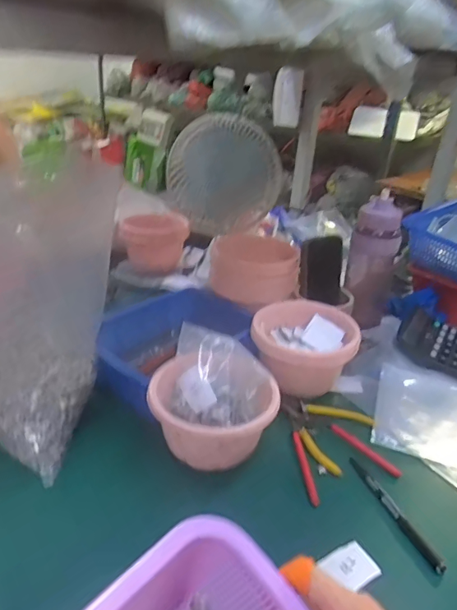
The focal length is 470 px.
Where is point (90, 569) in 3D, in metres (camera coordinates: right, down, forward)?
(-0.135, 0.258, 0.455)

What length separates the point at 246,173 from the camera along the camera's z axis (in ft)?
3.020

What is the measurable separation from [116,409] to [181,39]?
46.7 centimetres

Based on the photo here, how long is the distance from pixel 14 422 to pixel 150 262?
57.8 centimetres

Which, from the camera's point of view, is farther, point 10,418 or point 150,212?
point 150,212

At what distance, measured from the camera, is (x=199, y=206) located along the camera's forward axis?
97.9 cm

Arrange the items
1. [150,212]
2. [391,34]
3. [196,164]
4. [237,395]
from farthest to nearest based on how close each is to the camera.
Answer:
1. [150,212]
2. [196,164]
3. [237,395]
4. [391,34]

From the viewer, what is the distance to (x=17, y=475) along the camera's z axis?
0.523 meters

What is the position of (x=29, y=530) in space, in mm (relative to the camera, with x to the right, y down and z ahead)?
(-202, 228, 471)

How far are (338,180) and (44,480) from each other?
2.585 metres

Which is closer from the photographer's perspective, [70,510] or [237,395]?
[70,510]

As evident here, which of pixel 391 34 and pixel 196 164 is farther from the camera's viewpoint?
pixel 196 164

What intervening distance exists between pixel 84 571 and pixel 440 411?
50.8 centimetres

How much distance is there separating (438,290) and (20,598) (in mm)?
855

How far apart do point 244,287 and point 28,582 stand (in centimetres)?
51.3

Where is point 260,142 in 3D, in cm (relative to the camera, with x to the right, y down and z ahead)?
(6.1, -31.5, 90.2)

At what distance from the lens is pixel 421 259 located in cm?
91.9

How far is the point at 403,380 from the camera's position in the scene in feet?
2.343

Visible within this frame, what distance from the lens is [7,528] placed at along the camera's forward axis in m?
0.470

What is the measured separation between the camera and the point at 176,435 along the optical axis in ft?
1.705

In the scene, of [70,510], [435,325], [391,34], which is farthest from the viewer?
[435,325]

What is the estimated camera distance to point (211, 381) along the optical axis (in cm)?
57.3

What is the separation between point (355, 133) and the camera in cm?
246.9
